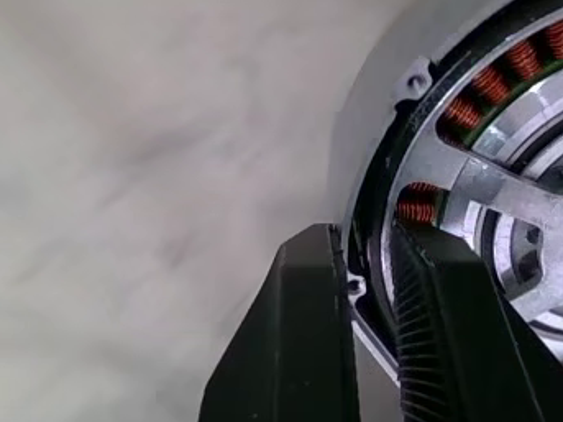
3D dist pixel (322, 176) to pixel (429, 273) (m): 0.064
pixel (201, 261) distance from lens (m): 0.141
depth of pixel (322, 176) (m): 0.137
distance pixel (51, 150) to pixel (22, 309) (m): 0.035
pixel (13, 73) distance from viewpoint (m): 0.127
